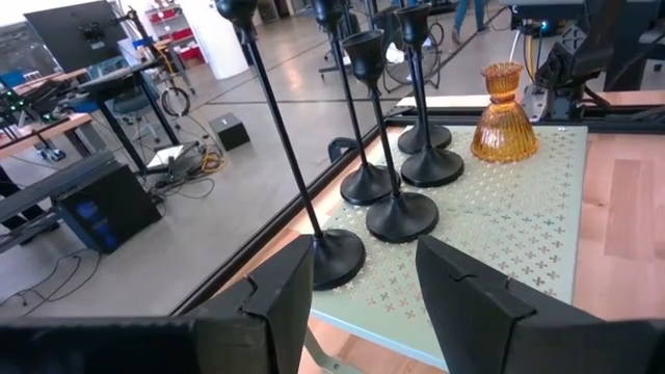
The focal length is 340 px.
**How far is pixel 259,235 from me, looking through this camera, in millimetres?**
around 574 mm

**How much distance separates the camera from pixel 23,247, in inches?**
around 112 in

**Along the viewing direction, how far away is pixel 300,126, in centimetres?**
around 338 cm

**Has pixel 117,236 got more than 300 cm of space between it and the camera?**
no

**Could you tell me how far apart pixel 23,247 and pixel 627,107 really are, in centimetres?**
around 394 cm

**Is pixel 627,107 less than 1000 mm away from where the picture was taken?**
yes

